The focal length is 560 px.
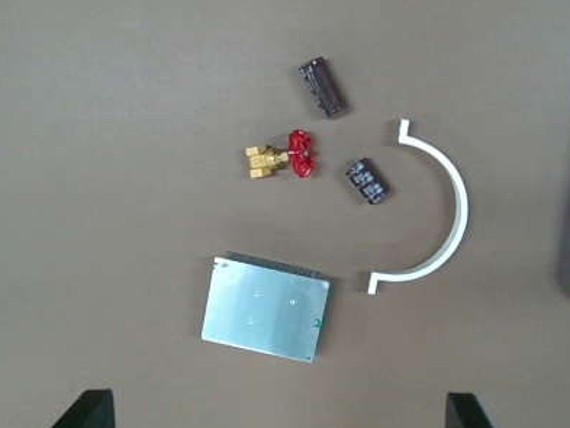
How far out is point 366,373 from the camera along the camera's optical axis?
671mm

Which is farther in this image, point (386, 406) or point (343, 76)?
point (386, 406)

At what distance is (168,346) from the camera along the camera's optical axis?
690 millimetres

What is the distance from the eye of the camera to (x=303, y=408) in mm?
685

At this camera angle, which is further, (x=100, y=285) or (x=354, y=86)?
(x=100, y=285)

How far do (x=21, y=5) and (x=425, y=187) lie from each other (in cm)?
50.1

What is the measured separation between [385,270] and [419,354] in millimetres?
111

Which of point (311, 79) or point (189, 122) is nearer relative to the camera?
point (311, 79)

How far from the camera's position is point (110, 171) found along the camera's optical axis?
66.4cm

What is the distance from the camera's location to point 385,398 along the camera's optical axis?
67.3 cm

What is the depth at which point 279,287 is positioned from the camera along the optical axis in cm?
62.7

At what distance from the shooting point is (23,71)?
0.66 metres

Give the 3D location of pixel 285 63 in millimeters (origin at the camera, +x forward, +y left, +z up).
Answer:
(625, -1, 167)

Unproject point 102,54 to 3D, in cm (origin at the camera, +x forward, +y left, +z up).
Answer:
(64.4, 20.5, 18.0)

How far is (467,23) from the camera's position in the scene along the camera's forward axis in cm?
59.8

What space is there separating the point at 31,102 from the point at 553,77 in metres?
0.59

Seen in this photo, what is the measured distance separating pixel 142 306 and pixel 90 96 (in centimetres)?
25.3

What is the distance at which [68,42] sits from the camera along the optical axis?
645mm

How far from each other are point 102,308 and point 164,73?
290 mm

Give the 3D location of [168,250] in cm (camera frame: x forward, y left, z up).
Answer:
(67.2, 13.6, -4.3)

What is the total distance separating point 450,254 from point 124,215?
383 millimetres
